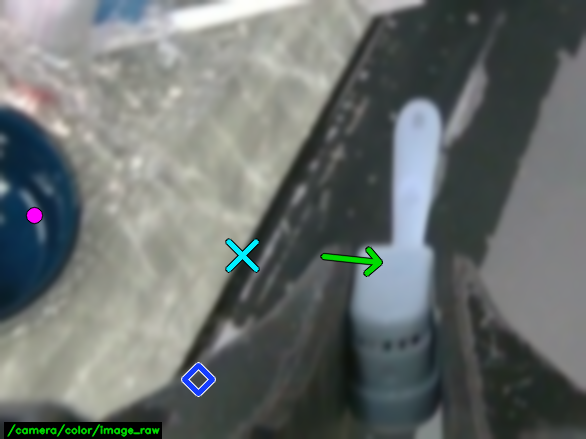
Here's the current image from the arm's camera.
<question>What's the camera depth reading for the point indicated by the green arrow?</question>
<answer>5.5 in</answer>
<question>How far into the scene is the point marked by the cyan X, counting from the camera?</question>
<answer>17.0 in</answer>
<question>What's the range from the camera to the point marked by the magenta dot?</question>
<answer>15.1 in</answer>
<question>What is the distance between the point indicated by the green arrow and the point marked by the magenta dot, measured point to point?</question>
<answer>10.8 in</answer>
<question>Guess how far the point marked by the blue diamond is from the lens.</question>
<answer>3.6 in</answer>
